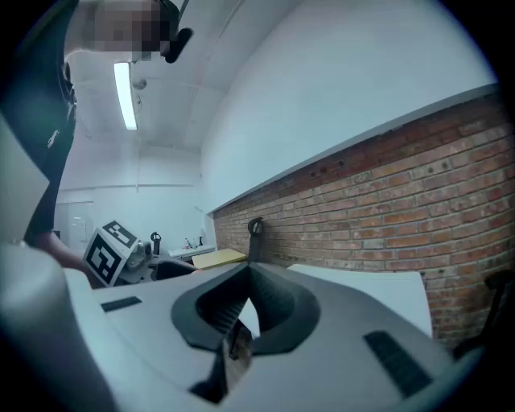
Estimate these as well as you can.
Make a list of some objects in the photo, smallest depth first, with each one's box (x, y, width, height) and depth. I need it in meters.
1. black chair: [148, 260, 49, 21]; 0.195 m
2. yellow board: [192, 249, 54, 21]; 1.275 m

